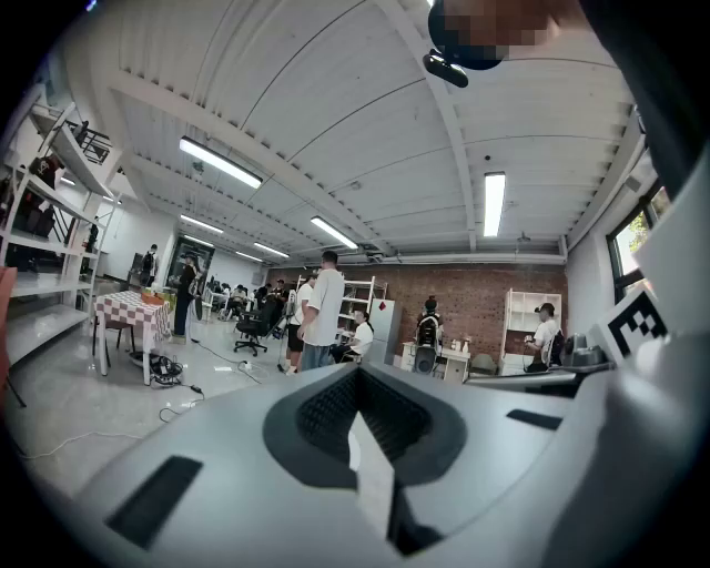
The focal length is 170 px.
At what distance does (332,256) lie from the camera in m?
1.809

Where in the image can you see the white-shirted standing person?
[326, 311]

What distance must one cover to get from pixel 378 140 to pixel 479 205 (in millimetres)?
1624

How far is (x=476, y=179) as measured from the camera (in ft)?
4.933

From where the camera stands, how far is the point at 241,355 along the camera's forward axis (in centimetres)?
233.6

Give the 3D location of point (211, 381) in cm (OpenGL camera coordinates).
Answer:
(-164.6, -112.7, -138.8)

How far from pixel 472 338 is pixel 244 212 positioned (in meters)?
5.408

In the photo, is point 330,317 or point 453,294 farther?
point 453,294

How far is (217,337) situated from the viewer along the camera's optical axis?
2686 millimetres

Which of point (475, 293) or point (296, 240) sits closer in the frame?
point (475, 293)

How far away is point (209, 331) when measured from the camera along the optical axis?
2837 mm

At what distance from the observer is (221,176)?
208.6 centimetres

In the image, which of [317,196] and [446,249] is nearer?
[317,196]

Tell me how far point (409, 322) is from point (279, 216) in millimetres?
3738

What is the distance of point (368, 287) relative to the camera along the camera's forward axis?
14.143 feet

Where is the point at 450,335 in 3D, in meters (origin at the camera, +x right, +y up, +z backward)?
(1.895, -1.057, -2.986)

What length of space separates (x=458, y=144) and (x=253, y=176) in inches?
87.82

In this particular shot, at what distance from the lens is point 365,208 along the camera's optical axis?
264.6 cm
